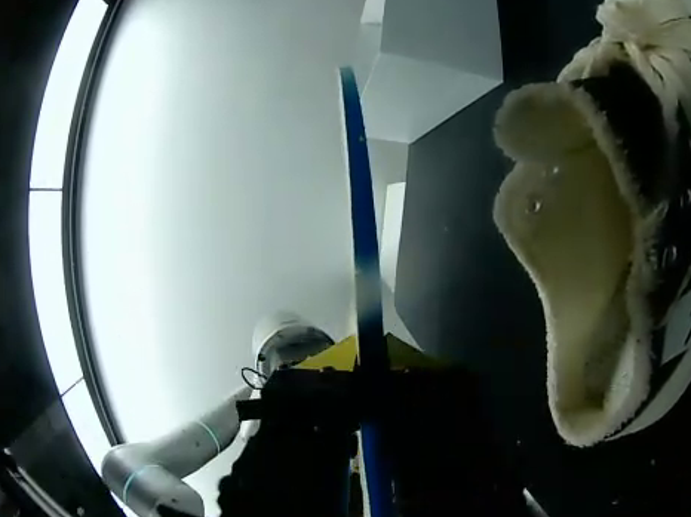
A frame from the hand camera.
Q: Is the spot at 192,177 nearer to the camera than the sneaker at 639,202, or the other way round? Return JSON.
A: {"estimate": "sneaker at 639,202"}
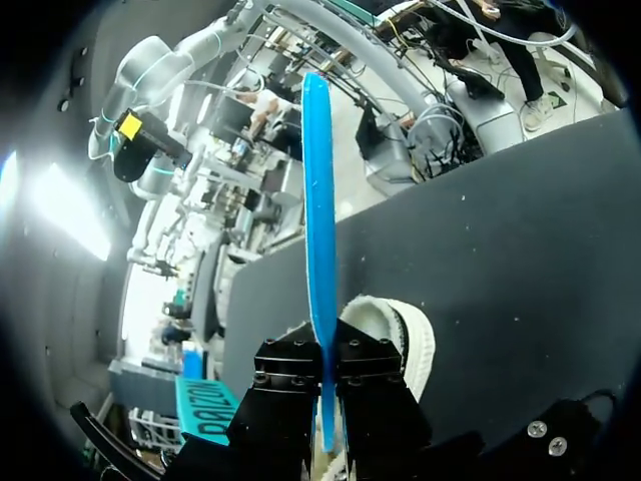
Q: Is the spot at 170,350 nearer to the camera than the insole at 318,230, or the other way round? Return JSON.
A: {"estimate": "insole at 318,230"}
